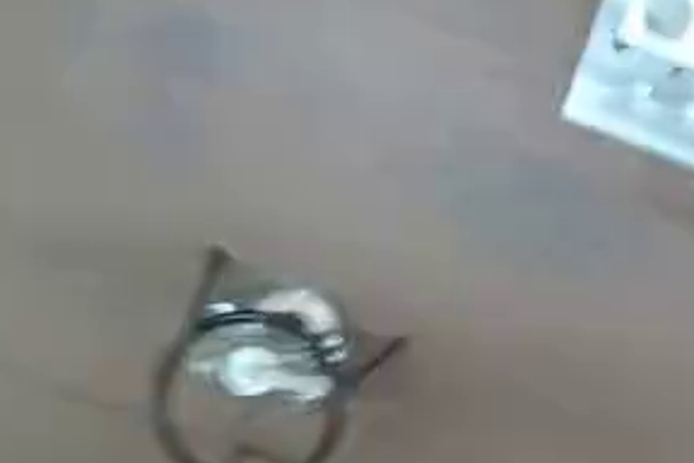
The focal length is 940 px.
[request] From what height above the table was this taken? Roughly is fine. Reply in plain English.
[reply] It's 519 mm up.
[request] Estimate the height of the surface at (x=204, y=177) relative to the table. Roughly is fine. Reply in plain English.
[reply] Its height is 0 mm.
